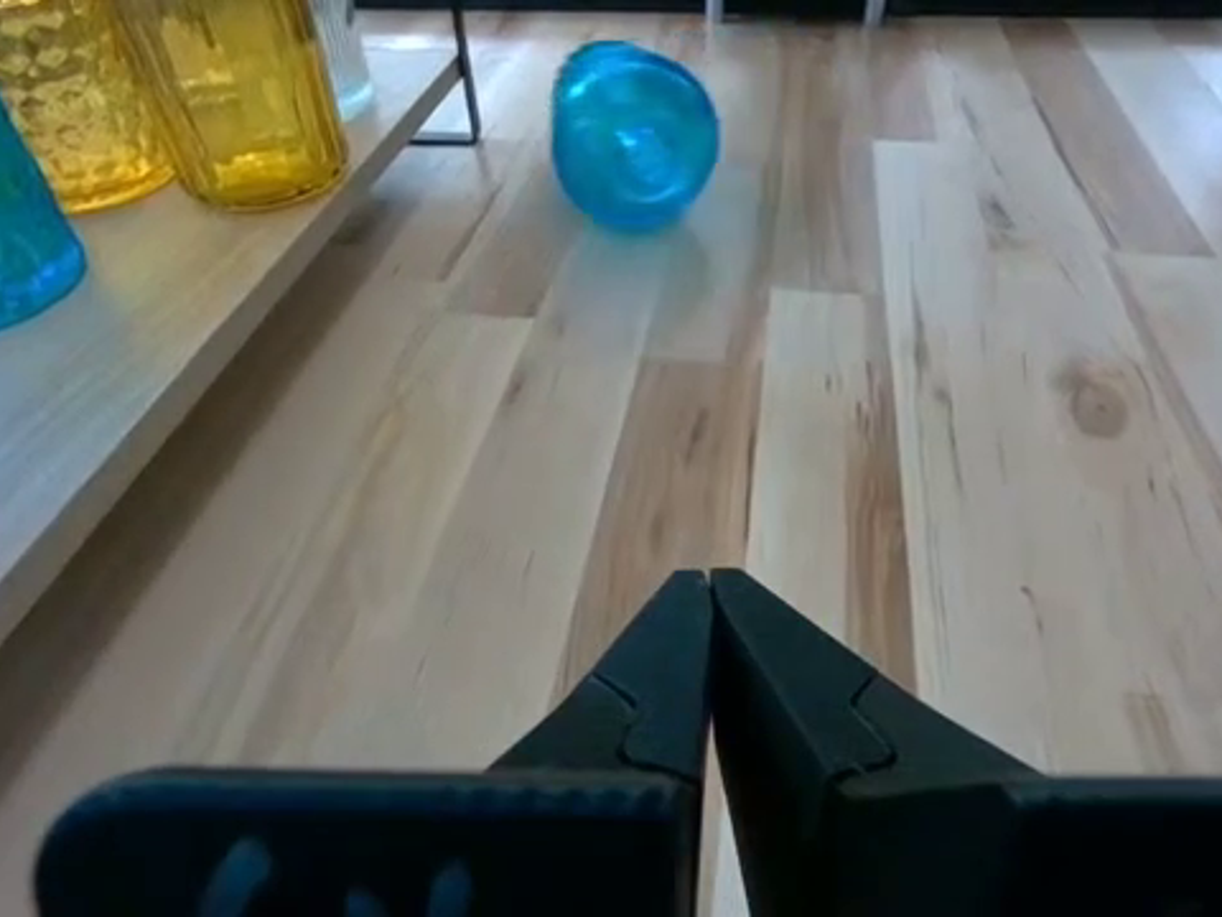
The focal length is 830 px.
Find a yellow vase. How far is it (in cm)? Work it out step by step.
Position in the image: (222, 52)
Endpoints: (160, 113), (322, 69)
Size in pixels = sqrt((322 - 160)^2 + (113 - 69)^2) = 168 px
Physical size ≈ 5.5 cm
Distance from the camera = focal length * physical size / size in pixels = 830 * 5.5 / 168 = 27.2 cm
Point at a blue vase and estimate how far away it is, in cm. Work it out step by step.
Position in the image: (637, 118)
Endpoints: (553, 136), (719, 136)
Size in pixels = 719 - 553 = 166 px
Physical size ≈ 6.8 cm
Distance from the camera = focal length * physical size / size in pixels = 830 * 6.8 / 166 = 34.0 cm
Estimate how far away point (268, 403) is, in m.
0.287
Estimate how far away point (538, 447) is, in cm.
26.7
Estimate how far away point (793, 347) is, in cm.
29.9
